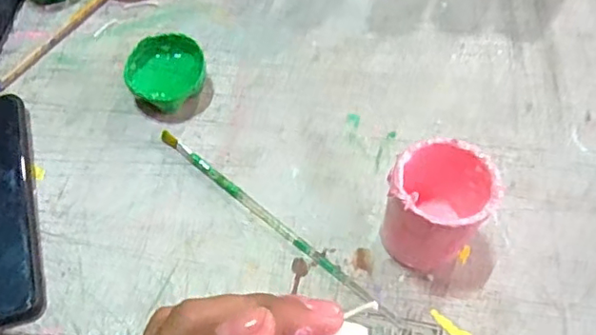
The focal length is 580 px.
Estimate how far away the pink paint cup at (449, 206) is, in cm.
31.3
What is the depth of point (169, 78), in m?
0.391
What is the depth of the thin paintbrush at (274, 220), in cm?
35.4
